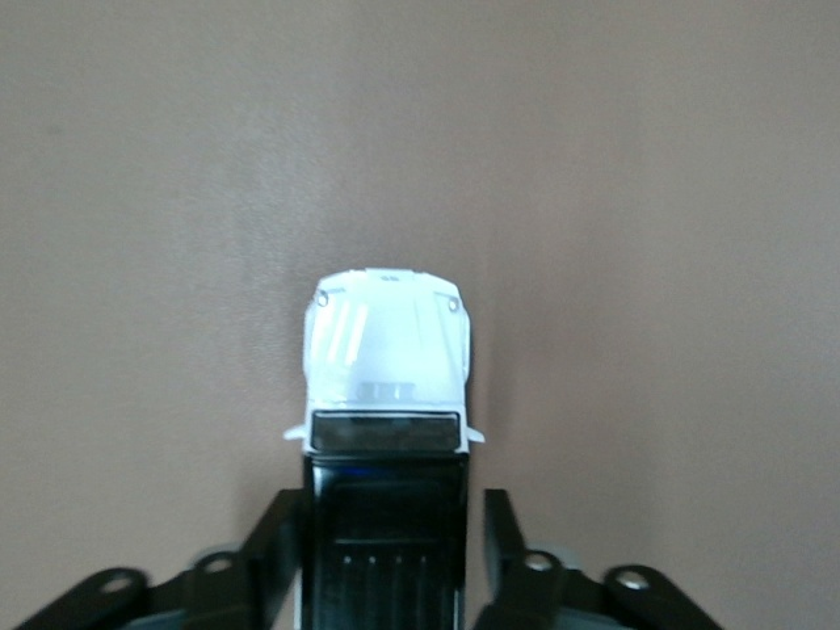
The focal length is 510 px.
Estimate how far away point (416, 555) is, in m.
0.13
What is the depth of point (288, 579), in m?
0.14
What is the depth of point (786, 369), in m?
0.18
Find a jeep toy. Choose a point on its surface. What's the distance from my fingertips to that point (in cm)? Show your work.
Where the fingertips would meet: pixel (392, 513), depth ≈ 16.4 cm
Jeep toy: pixel (385, 433), depth ≈ 13.8 cm
Ahead = object depth - fingertip depth = 13.8 - 16.4 = -2.6 cm
Right of the fingertips ≈ 0.0 cm
Down from the fingertips ≈ -3.2 cm
Straight-line distance = √(ahead² + right² + down²) = √((-2.6)² + 0.0² + (-3.2)²) = 4.1 cm
